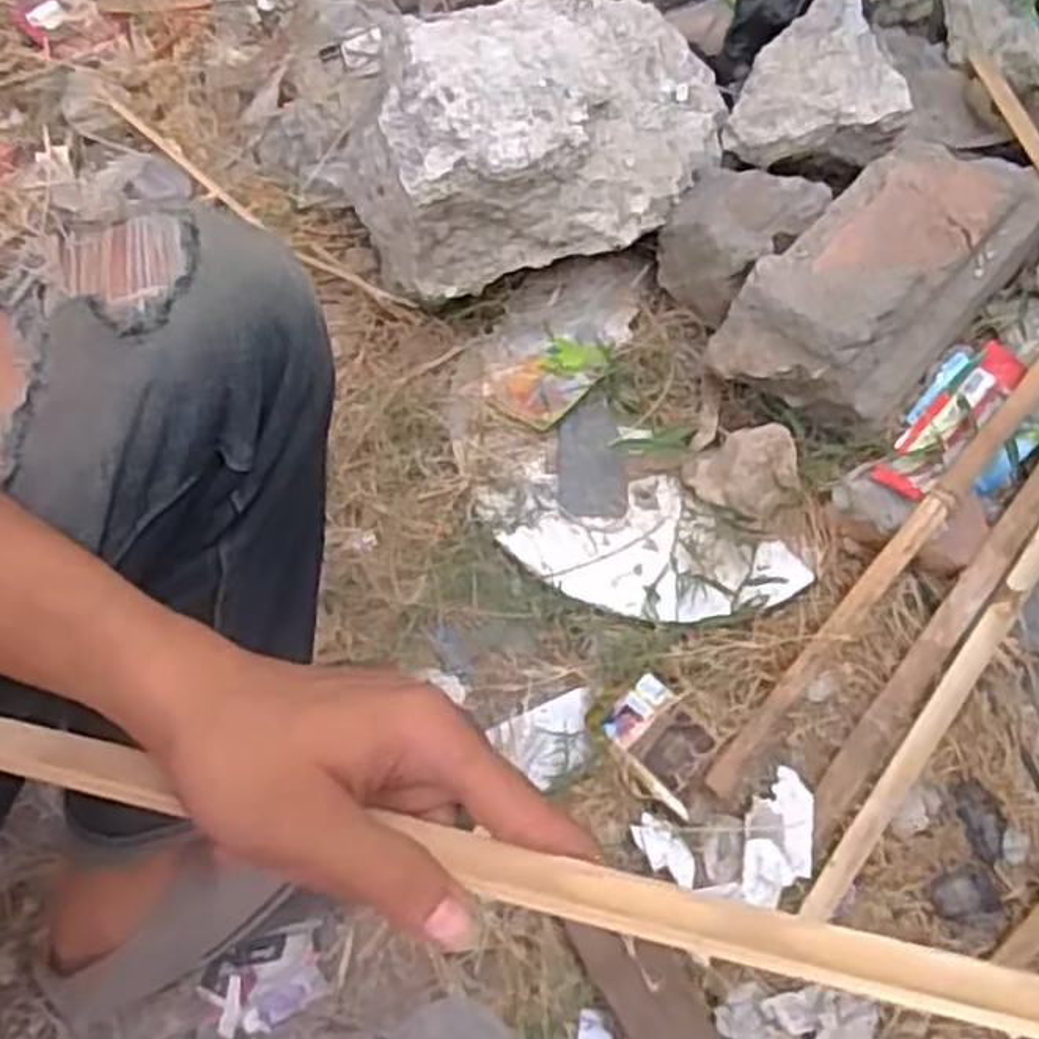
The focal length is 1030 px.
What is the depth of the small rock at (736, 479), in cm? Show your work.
Edges: (684, 475), (801, 475)
Actual size ≈ 10.2 cm
Apparent size = 801 − 684 = 117 px
Depth = focal length × actual size / apparent size = 1030 × 10.2 / 117 = 89.8 cm
